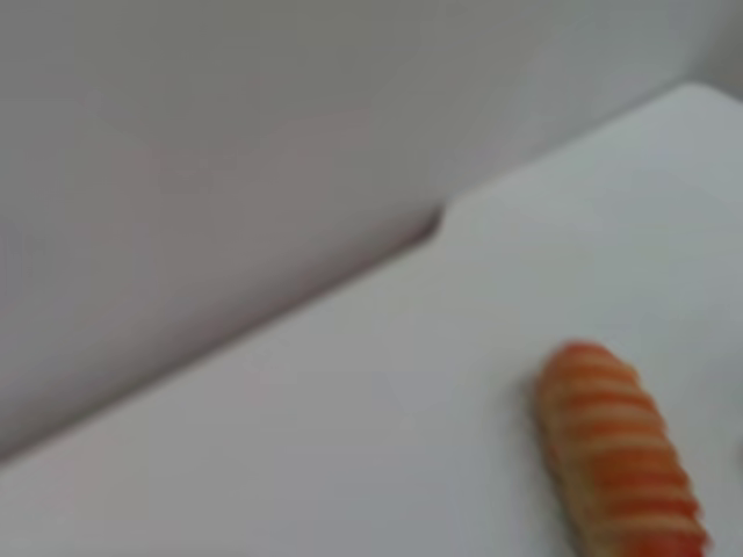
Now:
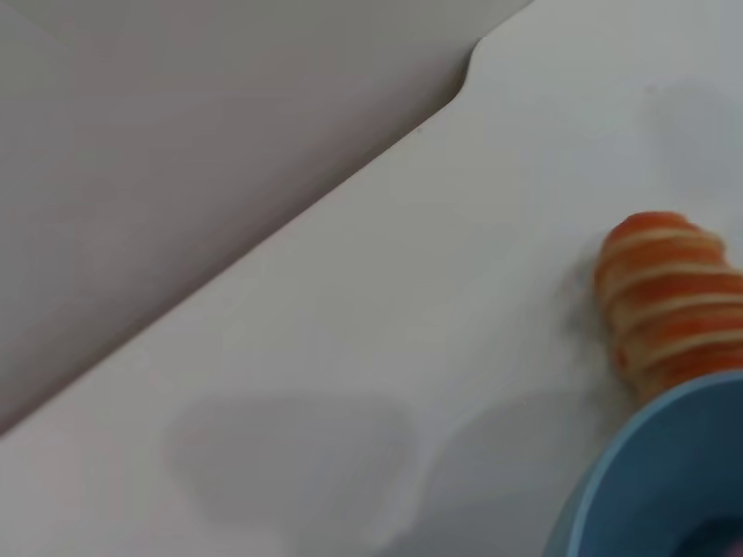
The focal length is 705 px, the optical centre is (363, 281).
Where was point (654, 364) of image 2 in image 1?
[585, 462]
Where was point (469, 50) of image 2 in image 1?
[437, 209]
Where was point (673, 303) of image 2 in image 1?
[601, 413]
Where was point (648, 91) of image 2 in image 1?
[577, 256]
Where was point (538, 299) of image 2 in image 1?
[489, 408]
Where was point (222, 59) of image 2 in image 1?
[257, 179]
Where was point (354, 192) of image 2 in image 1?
[338, 304]
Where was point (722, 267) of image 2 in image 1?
[638, 391]
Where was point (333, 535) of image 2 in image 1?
out of view
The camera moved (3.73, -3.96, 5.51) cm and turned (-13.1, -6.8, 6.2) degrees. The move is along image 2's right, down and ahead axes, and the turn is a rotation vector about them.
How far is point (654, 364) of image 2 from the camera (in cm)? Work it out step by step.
Match in image 1: (585, 462)
Lens distortion: small
Corrected for the turn = (585, 462) rotated by (13.1, 6.8, -6.2) degrees = (683, 272)
Shift in y = 272 - 364 = -92 px
Pixels from centre = 272 - 281 = -9 px
Depth = (focal length * move down - pixels from centre * move ahead) / shift = (705 * (-3.96) - (-9) * 5.51) / (-92) = (-2791.8 - (-49.59)) / (-92) = -2742.21 / (-92) = 29.8 cm
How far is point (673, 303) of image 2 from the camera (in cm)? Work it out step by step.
Match in image 1: (601, 413)
Lens distortion: small
Corrected for the turn = (601, 413) rotated by (13.1, 6.8, -6.2) degrees = (700, 221)
Shift in y = 221 - 303 = -82 px
Pixels from centre = 221 - 281 = -60 px
Depth = (focal length * move down - pixels from centre * move ahead) / shift = (705 * (-3.96) - (-60) * 5.51) / (-82) = (-2791.8 - (-330.6)) / (-82) = -2461.2 / (-82) = 30.0 cm
